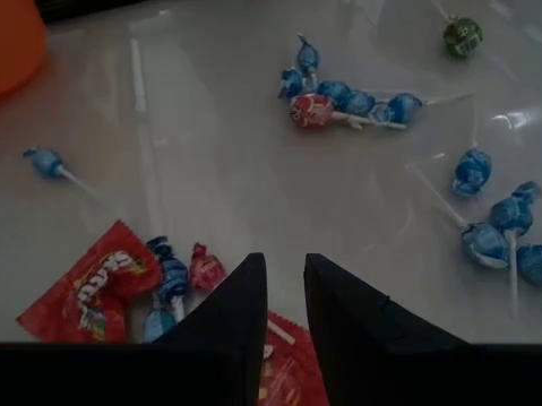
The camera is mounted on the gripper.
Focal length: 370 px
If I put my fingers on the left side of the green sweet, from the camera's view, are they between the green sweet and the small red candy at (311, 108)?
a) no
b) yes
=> b
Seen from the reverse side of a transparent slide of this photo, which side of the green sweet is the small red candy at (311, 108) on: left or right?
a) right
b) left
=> a
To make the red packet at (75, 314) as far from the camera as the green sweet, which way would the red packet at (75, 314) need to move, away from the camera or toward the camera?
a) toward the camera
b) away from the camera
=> b
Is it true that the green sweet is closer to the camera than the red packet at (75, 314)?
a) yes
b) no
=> b
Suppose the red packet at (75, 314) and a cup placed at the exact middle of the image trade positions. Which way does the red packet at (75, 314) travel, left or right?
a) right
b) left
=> a
